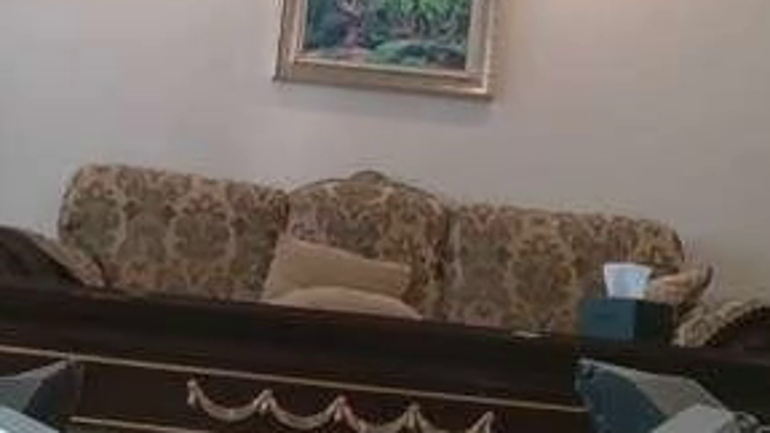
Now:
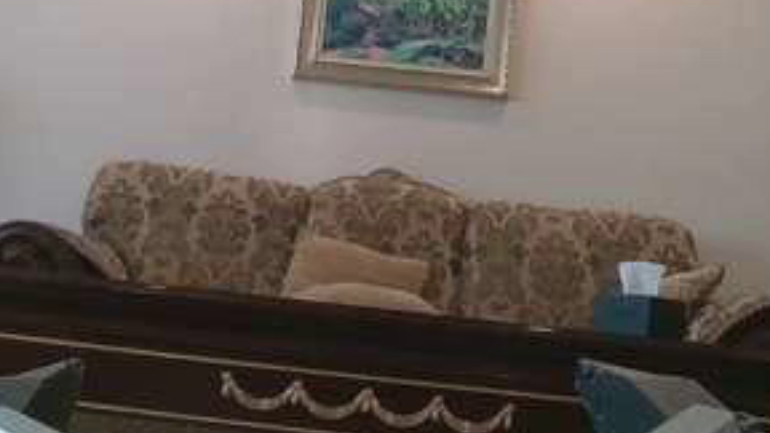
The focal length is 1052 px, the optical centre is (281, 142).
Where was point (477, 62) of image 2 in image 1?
[460, 63]
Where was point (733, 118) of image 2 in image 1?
[720, 119]
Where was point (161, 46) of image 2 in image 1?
[139, 47]
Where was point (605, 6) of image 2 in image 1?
[590, 5]
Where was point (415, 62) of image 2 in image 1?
[397, 63]
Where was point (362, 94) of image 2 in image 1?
[343, 96]
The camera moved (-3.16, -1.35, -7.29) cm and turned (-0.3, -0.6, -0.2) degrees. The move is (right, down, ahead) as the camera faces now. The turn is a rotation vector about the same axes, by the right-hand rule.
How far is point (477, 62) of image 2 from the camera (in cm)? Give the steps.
In image 1: (460, 63)
Lens distortion: small
Corrected for the turn = (460, 63) rotated by (0.3, 0.6, 0.2) degrees = (472, 58)
Disparity in x = 472 - 477 = -5 px, too small to triangulate
Estimated depth ≈ 393.4 cm
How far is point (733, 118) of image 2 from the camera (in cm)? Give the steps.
In image 1: (720, 119)
Lens distortion: small
Corrected for the turn = (720, 119) rotated by (0.3, 0.6, 0.2) degrees = (733, 115)
Disparity in y = 115 - 118 = -3 px, too small to triangulate
Estimated depth ≈ 384.4 cm
